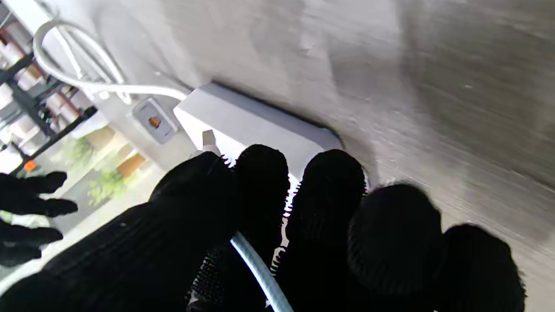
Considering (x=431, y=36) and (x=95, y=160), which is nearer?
(x=431, y=36)

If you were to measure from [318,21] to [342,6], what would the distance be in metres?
0.013

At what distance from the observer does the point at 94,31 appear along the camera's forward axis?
1.184 ft

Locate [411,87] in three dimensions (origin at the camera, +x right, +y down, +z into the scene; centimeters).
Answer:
(3.9, -1.9, 10.6)

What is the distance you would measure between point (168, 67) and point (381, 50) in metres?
0.203

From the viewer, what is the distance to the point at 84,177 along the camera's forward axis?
2.845 ft

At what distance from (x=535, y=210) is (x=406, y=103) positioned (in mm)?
48

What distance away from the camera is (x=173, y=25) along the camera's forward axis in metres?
0.208

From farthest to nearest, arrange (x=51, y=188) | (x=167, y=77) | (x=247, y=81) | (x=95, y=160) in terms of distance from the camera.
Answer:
(x=95, y=160), (x=51, y=188), (x=167, y=77), (x=247, y=81)

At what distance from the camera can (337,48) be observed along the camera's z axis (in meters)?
0.119

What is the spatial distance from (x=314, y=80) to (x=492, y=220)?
0.261ft

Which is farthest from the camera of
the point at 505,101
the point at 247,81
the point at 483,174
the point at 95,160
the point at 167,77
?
the point at 95,160

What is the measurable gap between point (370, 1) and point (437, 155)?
52mm

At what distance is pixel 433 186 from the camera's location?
12.9 centimetres

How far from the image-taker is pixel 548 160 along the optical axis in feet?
0.286

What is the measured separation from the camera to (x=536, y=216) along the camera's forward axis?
0.102 meters

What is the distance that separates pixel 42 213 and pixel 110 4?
23.5 centimetres

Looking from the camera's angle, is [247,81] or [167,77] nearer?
[247,81]

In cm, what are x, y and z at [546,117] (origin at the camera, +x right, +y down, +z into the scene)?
(6.0, -0.8, 8.1)

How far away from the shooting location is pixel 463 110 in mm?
97

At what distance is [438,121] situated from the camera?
106 mm

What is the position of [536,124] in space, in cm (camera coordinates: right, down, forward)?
(6.0, -0.7, 8.4)
